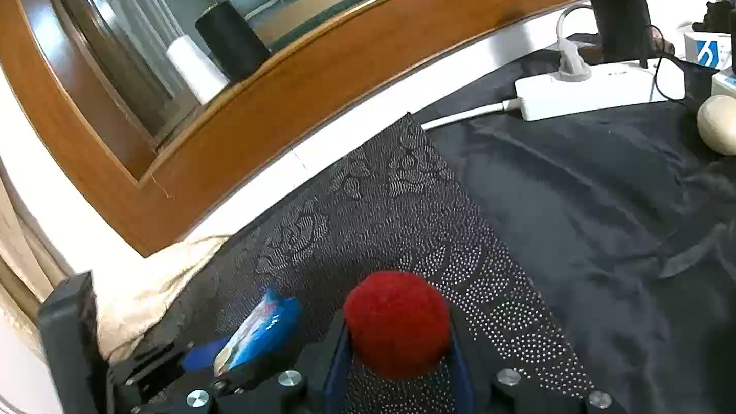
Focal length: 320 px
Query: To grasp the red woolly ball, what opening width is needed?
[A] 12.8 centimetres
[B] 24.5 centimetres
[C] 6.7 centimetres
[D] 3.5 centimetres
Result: D
